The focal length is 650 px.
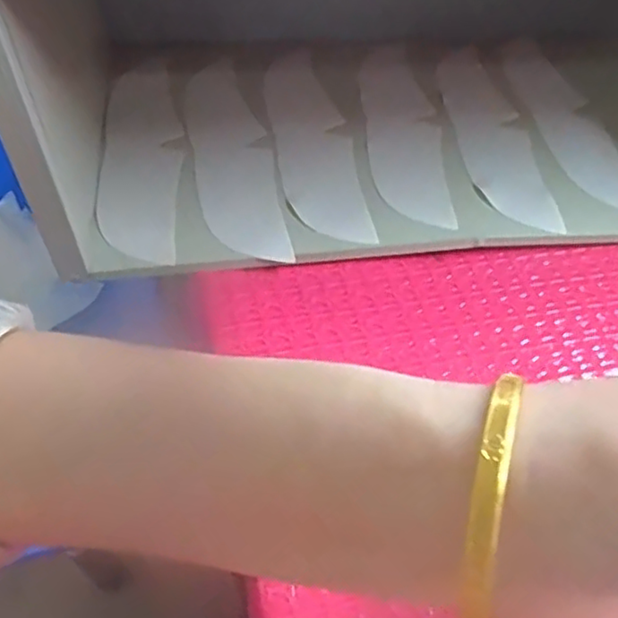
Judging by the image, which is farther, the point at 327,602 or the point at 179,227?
the point at 179,227

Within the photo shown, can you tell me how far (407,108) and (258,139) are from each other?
0.136 metres

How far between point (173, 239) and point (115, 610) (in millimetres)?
774

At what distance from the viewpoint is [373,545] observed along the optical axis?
128mm

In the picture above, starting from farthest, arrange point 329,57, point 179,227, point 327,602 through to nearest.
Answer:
point 329,57, point 179,227, point 327,602

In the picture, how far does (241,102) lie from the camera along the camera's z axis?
579 mm

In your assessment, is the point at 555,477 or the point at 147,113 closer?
the point at 555,477

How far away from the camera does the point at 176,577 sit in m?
1.026

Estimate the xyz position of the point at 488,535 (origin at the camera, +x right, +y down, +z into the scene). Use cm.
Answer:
(3.0, 3.7, 10.8)

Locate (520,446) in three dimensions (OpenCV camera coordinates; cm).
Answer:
(3.6, 2.3, 11.1)

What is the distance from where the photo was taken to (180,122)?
56.2 centimetres

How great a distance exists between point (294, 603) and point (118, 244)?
0.275 m

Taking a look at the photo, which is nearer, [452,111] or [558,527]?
[558,527]

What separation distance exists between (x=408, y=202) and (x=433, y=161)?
0.055m

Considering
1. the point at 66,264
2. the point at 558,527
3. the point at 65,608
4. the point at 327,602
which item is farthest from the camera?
the point at 65,608

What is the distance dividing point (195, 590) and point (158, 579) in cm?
6.7

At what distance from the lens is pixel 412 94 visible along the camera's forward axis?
23.24 inches

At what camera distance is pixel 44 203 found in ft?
1.310

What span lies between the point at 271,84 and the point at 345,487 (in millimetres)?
536

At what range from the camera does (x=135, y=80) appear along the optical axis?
1.987ft

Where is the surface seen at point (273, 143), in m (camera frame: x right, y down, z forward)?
(-0.030, -0.139, 0.549)

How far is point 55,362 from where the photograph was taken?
0.610 feet

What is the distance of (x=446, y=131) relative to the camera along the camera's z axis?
1.836 ft
